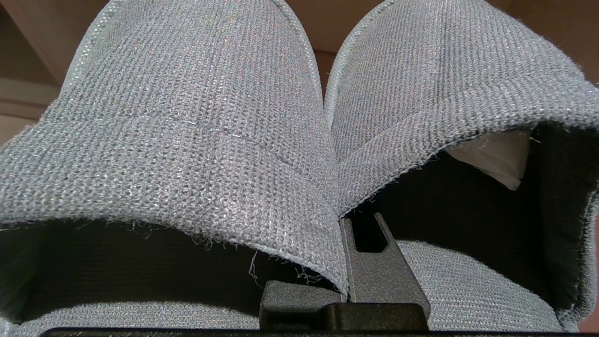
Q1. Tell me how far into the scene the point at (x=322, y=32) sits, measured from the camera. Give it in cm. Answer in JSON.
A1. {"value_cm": 109.5}

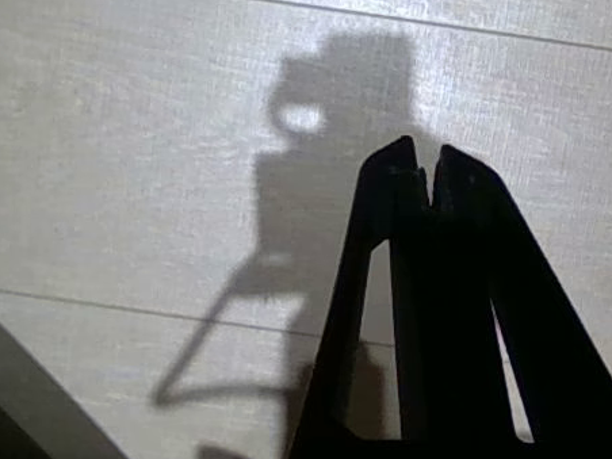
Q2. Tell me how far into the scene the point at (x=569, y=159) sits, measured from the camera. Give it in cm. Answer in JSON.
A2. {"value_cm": 51.1}

